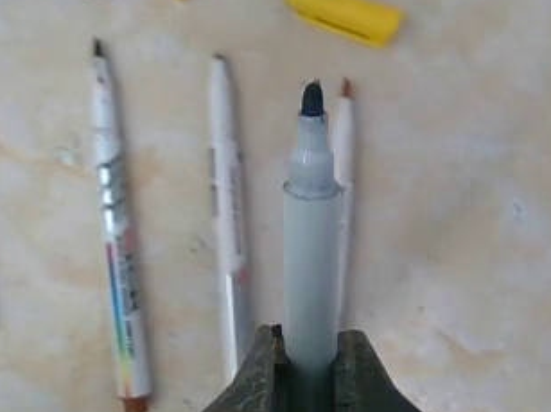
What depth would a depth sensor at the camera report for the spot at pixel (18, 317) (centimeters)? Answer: 26.7 centimetres.
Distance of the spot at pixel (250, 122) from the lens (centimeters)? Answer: 25.8 centimetres.
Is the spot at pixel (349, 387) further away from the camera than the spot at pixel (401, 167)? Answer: No.
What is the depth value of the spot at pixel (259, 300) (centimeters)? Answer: 26.0 centimetres.
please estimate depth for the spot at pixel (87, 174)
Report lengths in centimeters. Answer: 26.4 centimetres.
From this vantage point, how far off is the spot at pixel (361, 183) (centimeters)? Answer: 25.6 centimetres.
